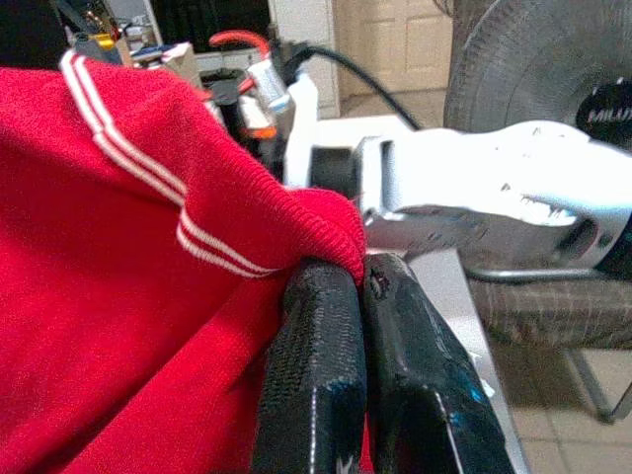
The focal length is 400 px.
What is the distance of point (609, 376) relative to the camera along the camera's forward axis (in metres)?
0.911

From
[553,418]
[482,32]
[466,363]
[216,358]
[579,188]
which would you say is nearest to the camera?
[466,363]

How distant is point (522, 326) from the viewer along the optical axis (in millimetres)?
722

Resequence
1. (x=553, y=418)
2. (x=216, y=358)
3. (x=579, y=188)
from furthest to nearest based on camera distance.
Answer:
(x=553, y=418) > (x=579, y=188) > (x=216, y=358)

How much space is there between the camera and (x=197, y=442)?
0.087 metres

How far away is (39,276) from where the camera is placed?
4.90 inches

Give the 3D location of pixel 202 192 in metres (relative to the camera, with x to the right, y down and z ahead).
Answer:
(-0.025, -0.010, 0.086)

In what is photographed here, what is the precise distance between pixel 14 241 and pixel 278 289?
97 mm

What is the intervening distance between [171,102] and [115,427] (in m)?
0.078

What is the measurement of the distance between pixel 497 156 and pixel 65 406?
18.6 centimetres

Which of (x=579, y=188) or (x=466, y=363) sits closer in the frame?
(x=466, y=363)

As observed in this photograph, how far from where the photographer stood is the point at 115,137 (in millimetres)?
102

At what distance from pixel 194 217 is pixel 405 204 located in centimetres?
10.6

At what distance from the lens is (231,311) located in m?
0.093

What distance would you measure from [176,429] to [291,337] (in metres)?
0.044

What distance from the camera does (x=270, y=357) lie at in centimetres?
6.5

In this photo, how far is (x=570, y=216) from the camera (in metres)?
0.183

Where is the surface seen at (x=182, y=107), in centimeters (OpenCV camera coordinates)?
(-3.2, -3.0, 9.3)

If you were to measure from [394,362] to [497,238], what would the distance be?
0.492 ft

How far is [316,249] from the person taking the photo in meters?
0.079

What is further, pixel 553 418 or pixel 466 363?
pixel 553 418

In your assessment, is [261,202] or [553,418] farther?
[553,418]

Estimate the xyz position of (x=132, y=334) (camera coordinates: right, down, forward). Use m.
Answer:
(-0.053, 0.028, 0.113)
